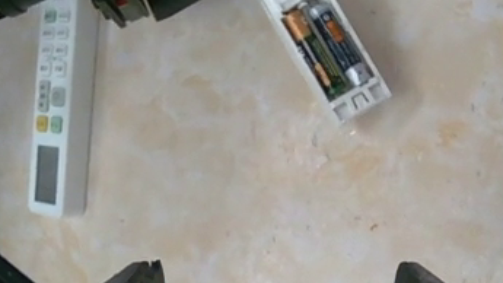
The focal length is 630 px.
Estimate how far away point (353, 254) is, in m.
0.32
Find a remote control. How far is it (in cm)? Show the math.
Position in the image: (70, 19)
Edge pixels: (35, 101), (90, 105)
Apparent size = √((90 − 35)² + (105 − 101)²) = 55 px
Actual size ≈ 3.6 cm
Distance = focal length × actual size ÷ apparent size = 630 × 3.6 ÷ 55 = 41.2 cm
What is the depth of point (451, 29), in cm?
29.6
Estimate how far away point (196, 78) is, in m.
0.37
